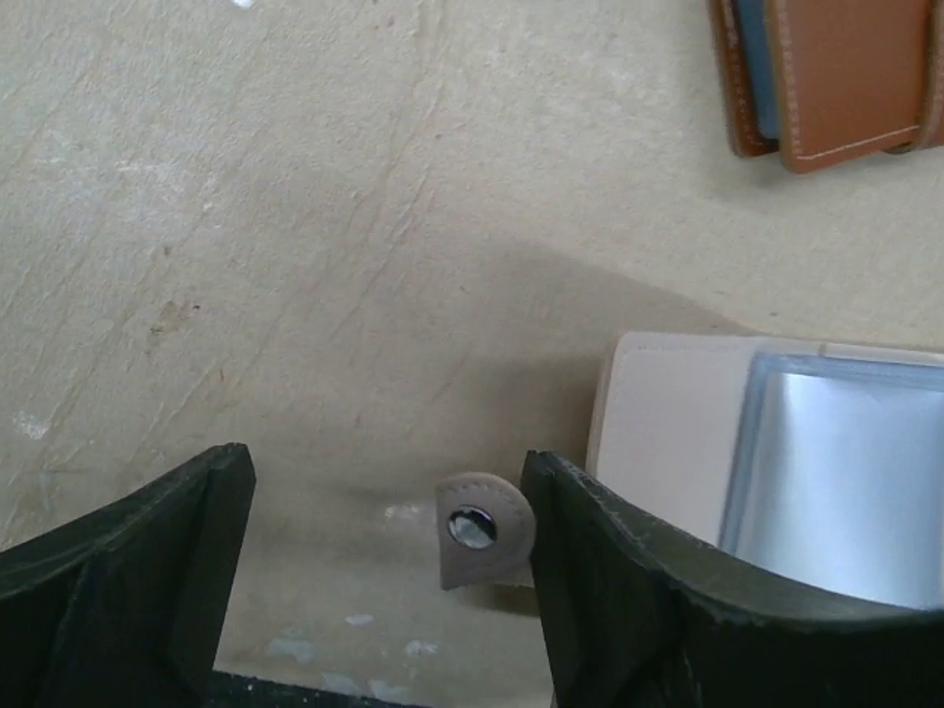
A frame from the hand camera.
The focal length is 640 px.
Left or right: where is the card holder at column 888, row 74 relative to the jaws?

Right, as far as I can tell.

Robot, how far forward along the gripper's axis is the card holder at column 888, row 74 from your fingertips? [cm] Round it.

8 cm forward.

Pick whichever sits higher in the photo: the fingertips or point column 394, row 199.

In the photo, point column 394, row 199 appears higher than the fingertips.

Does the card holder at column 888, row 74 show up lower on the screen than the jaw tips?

No.

